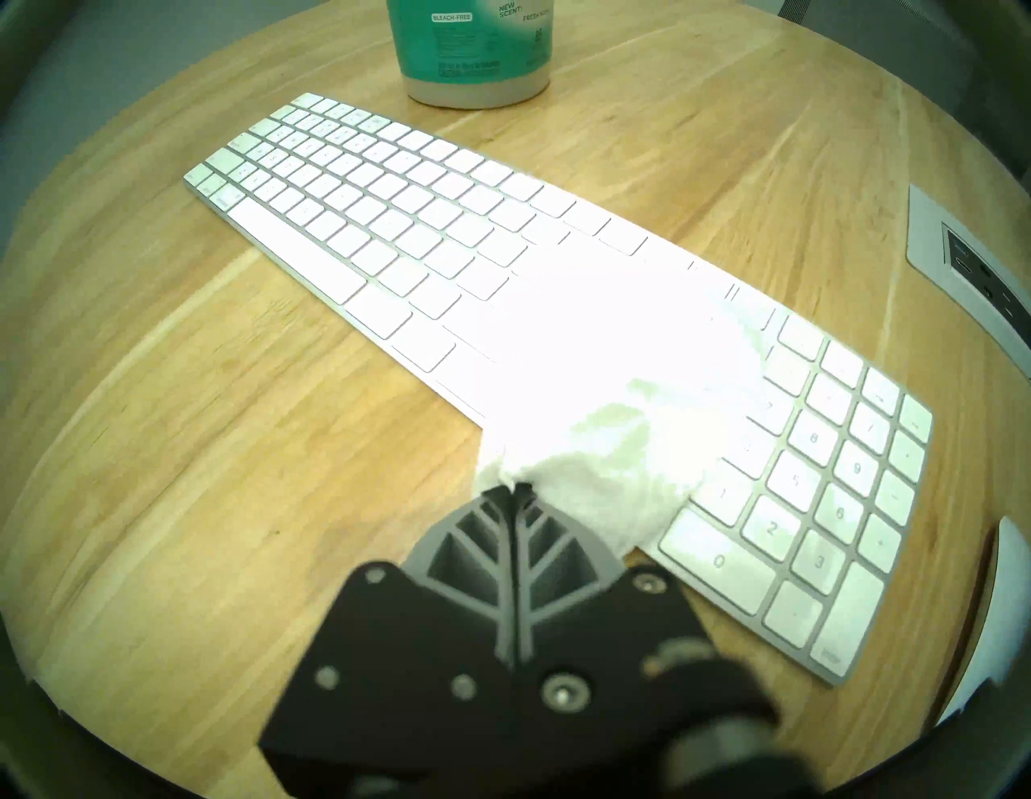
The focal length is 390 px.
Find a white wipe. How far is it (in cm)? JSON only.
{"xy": [631, 384], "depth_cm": 13.4}
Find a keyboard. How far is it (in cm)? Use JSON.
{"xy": [409, 231], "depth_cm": 17.4}
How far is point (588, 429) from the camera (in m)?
0.129
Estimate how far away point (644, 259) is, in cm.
16.0
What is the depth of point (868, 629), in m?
0.095
